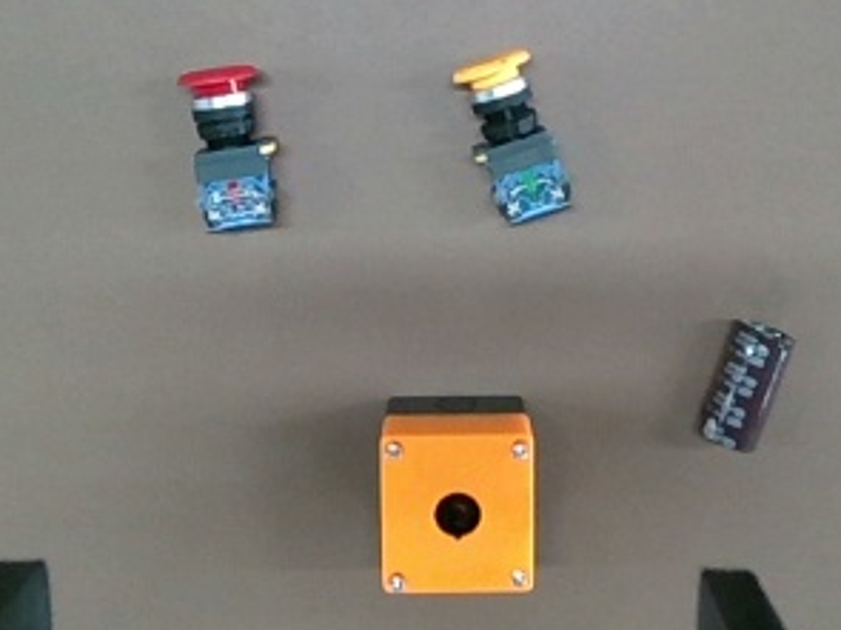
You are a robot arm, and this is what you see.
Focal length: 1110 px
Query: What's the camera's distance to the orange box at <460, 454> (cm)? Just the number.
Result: 51.5
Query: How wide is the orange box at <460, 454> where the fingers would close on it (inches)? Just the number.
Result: 2.7
